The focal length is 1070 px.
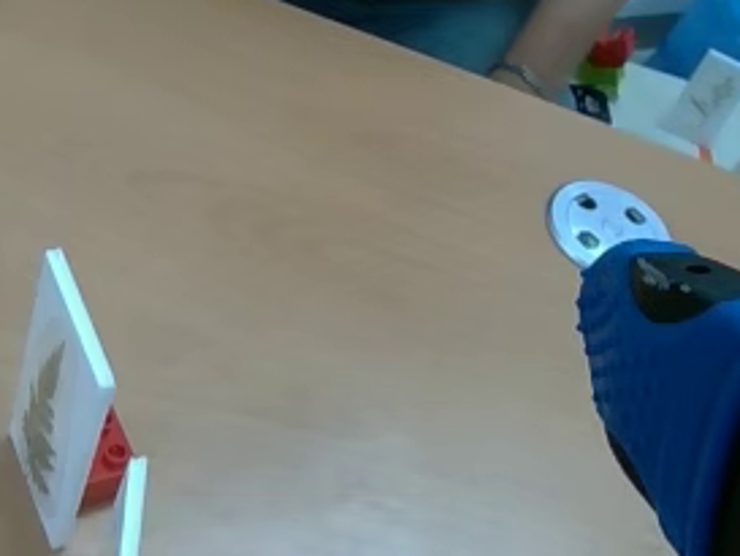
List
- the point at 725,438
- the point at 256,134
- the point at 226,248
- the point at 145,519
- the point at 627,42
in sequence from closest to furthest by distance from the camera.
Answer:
the point at 725,438
the point at 145,519
the point at 226,248
the point at 256,134
the point at 627,42

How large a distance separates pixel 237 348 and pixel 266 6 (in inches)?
10.68

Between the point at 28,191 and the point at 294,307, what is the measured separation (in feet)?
0.473

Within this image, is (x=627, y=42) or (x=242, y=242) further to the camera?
(x=627, y=42)

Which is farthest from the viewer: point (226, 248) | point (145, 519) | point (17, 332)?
point (226, 248)

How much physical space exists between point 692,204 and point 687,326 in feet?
1.962

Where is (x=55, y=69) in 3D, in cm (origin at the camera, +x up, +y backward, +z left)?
(11.6, -58.4, 17.5)

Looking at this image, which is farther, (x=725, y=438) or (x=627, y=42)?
(x=627, y=42)

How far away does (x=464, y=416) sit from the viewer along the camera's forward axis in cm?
51.5

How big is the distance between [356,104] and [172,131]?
12.0 cm

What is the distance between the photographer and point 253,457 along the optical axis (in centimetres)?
46.6

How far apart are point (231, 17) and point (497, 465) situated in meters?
0.330

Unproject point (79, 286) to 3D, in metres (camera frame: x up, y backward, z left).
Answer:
(-0.004, -0.496, 0.136)

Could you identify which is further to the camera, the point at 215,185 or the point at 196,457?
the point at 215,185

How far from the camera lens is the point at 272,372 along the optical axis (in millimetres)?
498

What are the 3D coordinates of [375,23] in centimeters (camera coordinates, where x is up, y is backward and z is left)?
(22.9, -94.9, -0.4)

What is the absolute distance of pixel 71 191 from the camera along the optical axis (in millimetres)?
530

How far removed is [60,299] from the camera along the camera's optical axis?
1.152 feet

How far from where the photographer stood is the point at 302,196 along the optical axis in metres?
0.578

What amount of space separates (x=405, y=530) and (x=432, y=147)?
255 millimetres

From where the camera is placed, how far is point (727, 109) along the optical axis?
5.335 ft

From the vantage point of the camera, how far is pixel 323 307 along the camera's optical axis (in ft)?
1.745

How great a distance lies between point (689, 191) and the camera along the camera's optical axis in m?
0.685
